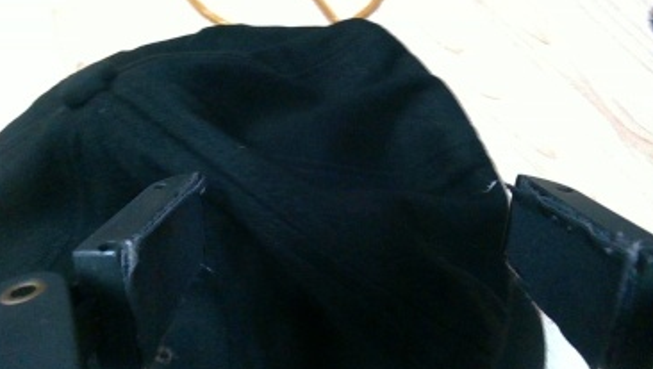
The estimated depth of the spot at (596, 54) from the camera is 28.4 cm.
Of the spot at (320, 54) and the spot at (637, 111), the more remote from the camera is the spot at (637, 111).
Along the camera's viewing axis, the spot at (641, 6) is 30.6 cm out.
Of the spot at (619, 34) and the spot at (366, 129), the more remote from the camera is the spot at (619, 34).
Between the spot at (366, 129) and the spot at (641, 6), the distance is 28.9 cm.
